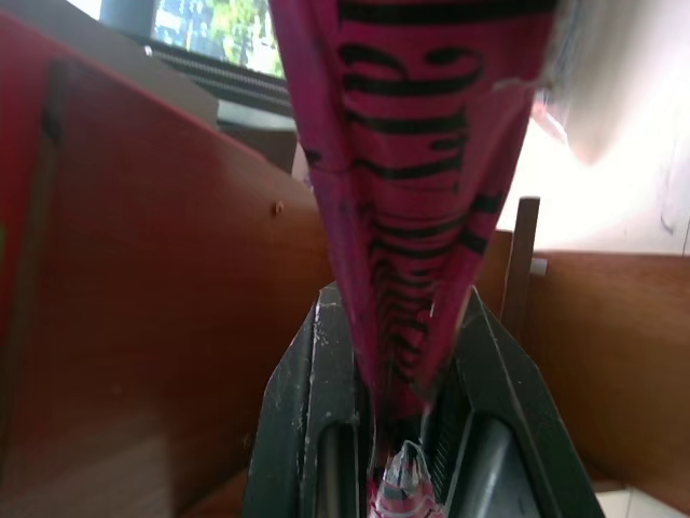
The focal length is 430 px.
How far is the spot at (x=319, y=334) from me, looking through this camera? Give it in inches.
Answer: 2.8 in.
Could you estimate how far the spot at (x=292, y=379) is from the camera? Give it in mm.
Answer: 66 mm.
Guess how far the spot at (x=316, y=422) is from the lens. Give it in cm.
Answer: 5.9 cm.
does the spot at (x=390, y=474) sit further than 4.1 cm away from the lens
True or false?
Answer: True.
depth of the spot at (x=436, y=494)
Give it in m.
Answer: 0.071 m.
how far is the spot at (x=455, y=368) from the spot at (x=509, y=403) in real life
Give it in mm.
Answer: 9 mm.
